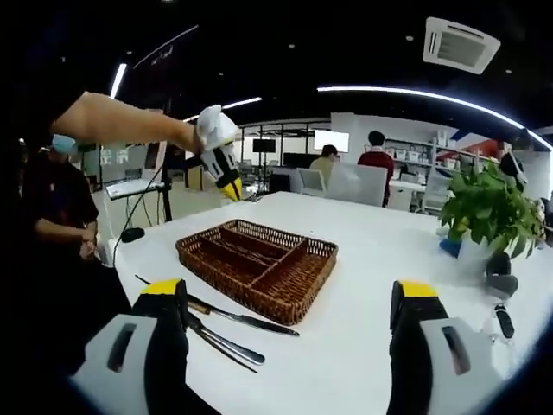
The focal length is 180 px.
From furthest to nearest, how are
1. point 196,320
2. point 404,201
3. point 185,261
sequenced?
1. point 404,201
2. point 185,261
3. point 196,320

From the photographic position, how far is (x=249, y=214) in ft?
2.72

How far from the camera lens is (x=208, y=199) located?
12.768 feet

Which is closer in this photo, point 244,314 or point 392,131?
point 244,314

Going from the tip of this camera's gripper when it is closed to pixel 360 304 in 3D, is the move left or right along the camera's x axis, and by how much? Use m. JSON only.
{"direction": "right", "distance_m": 0.137}

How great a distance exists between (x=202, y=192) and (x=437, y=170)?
587.6cm

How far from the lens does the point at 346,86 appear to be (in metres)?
2.81

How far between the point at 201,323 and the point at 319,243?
34.5 centimetres

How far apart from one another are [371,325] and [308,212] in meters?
0.68

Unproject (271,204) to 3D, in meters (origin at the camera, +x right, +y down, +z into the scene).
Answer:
(-0.083, 0.010, 1.018)

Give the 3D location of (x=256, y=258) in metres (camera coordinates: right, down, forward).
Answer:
(-0.079, 0.144, 0.456)

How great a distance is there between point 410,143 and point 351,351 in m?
4.61

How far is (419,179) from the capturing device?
131.18 inches

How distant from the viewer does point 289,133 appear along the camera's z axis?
510.9 centimetres

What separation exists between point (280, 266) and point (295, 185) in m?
3.79

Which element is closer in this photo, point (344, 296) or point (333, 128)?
point (344, 296)

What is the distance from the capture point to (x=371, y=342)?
20.7cm

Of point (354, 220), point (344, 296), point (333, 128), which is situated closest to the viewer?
point (344, 296)

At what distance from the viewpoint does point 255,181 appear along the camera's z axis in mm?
5161

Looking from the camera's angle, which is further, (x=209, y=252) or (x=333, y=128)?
(x=333, y=128)

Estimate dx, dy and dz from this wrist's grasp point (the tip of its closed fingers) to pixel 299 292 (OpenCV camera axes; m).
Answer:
(0.015, 0.127, 0.211)

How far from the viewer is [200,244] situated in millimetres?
472

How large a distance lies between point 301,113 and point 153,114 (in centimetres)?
507.1

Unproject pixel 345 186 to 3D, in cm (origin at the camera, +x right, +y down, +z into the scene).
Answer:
(41.9, -11.7, 125.9)

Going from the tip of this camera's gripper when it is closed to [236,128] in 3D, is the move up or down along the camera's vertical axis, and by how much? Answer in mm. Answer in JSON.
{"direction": "up", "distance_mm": 190}

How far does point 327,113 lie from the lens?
4443 millimetres

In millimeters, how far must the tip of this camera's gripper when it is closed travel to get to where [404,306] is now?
78
